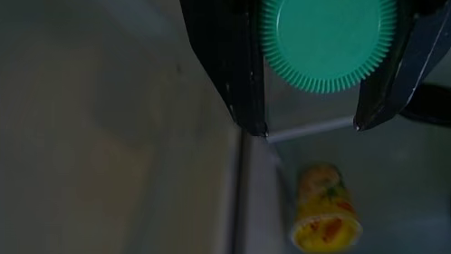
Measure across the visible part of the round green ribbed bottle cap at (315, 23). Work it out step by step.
Physical size ≈ 2.6 cm
Edges: (260, 23), (394, 23)
Apparent size = 394 - 260 = 134 px
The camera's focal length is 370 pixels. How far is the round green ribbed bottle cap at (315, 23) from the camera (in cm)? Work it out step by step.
Depth = focal length · physical size / apparent size = 370 · 2.6 / 134 = 7.2 cm
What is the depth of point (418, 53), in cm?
7.4
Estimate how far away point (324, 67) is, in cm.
7.7
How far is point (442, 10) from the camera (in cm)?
6.6
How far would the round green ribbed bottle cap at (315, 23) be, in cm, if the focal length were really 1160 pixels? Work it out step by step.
Depth = focal length · physical size / apparent size = 1160 · 2.6 / 134 = 22.5 cm
